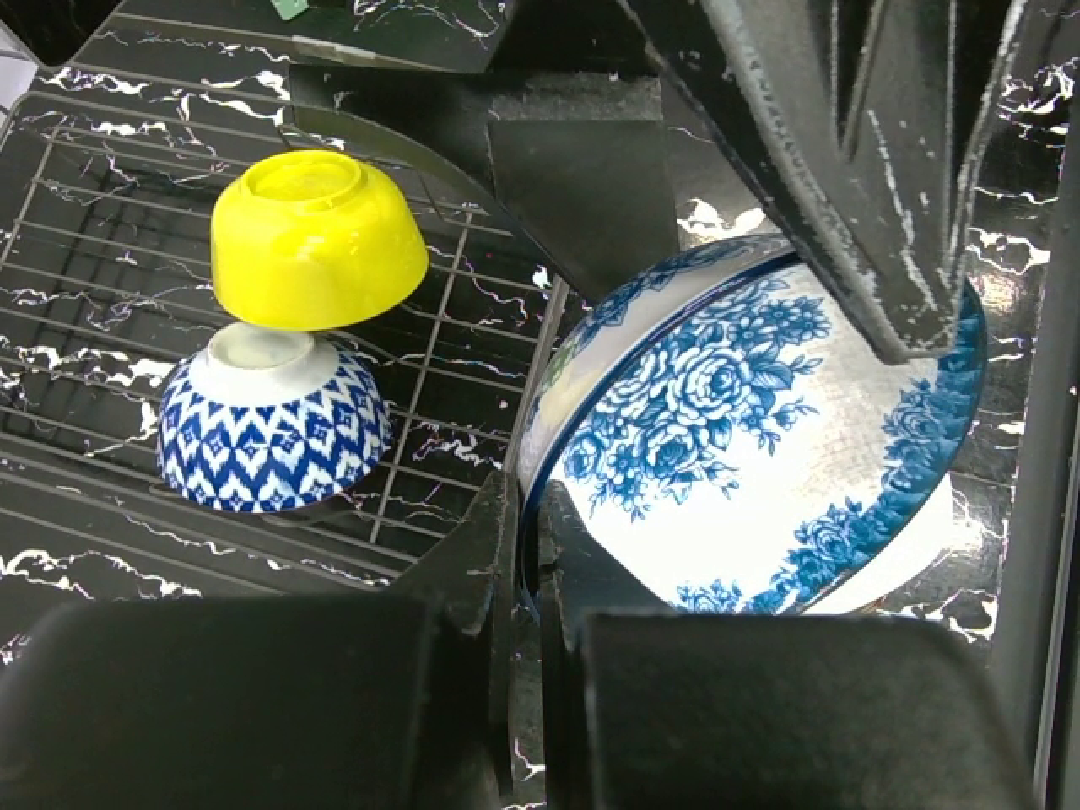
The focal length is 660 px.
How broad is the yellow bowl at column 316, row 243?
4 inches wide.
